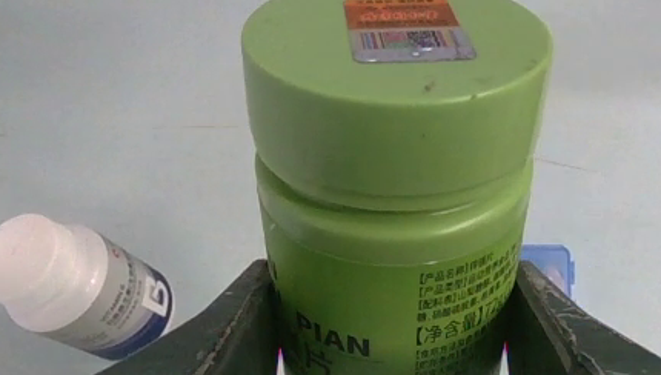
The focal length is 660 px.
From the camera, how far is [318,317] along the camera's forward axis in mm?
116

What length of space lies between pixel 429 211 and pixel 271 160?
0.03 m

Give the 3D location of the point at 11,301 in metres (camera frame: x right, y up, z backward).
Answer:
(-0.128, -0.046, -0.283)

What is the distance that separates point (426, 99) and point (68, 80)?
421mm

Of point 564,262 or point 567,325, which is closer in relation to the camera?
point 567,325

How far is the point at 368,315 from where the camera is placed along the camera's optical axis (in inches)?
4.34

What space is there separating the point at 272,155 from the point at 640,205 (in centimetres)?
25.5

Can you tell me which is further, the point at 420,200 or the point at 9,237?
the point at 9,237

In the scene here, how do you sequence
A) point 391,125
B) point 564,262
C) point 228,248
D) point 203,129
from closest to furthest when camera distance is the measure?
point 391,125
point 564,262
point 228,248
point 203,129

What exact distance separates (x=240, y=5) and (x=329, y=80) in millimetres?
373

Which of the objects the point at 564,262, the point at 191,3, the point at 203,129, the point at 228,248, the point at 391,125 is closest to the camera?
the point at 391,125

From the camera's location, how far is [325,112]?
3.60 inches

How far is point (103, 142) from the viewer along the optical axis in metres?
0.43

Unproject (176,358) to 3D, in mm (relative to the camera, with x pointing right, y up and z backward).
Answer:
(-21, -23, -93)

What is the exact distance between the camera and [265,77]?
0.317ft

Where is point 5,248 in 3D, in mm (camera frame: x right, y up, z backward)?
(-134, -25, -291)

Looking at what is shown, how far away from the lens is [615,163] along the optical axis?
12.43 inches

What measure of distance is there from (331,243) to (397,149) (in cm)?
2.1

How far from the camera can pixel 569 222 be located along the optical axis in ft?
1.02

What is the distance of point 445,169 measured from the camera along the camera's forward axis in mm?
93

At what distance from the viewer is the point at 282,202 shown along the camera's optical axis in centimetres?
10.6

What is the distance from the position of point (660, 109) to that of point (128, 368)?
12.16 inches

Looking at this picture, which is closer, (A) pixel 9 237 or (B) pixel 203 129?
(A) pixel 9 237
